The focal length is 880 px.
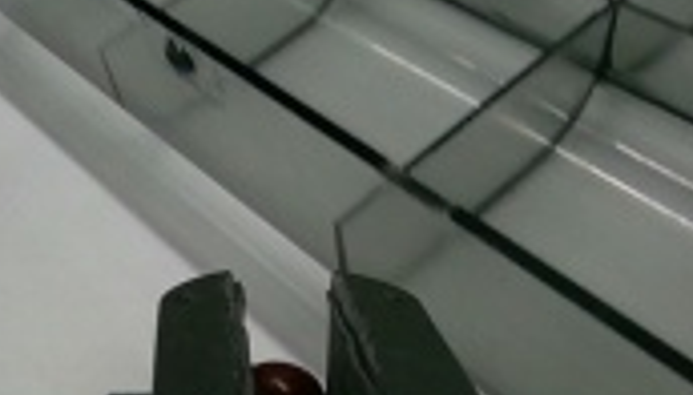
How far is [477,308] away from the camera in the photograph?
0.356 feet

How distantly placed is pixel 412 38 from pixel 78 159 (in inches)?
2.77

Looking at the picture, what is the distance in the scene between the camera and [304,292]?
14.7 cm

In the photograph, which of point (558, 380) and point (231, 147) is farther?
point (231, 147)

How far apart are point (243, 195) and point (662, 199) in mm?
67

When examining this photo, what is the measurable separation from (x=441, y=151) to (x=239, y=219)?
45 mm

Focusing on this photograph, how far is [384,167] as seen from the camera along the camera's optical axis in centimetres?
10.4

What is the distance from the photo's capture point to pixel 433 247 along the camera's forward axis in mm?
107

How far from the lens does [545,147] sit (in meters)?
0.157

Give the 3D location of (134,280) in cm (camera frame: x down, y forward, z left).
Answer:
(1.5, 15.1, 3.7)

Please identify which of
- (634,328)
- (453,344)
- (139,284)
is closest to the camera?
(634,328)

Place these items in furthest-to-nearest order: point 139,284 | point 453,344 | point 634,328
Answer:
point 139,284 → point 453,344 → point 634,328

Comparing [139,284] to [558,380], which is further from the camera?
[139,284]

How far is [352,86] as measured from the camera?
175 mm

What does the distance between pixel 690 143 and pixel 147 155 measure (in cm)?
9.6

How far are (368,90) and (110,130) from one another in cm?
5.2

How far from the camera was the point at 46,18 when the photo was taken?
16.4cm

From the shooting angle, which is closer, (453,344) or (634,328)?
(634,328)

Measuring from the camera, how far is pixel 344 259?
0.130m

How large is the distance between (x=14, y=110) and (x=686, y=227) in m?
0.131

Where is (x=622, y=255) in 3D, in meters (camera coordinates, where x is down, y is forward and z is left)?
(0.010, 0.145, -0.042)

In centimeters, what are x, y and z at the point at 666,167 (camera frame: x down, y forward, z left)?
(-0.4, 15.4, -5.1)

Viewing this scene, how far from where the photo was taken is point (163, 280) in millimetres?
151
